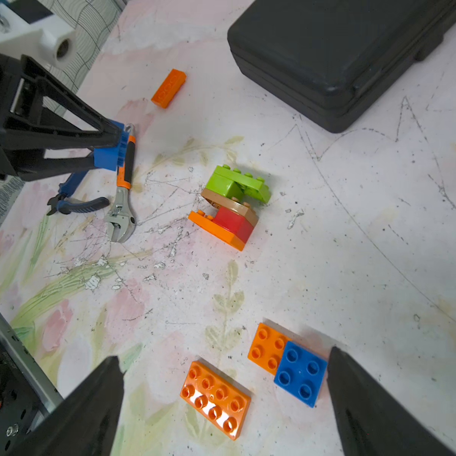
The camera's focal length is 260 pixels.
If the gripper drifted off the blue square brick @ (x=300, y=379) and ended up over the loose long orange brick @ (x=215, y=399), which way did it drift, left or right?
Left.
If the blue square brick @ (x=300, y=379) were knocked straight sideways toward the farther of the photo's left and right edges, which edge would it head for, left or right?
Left.
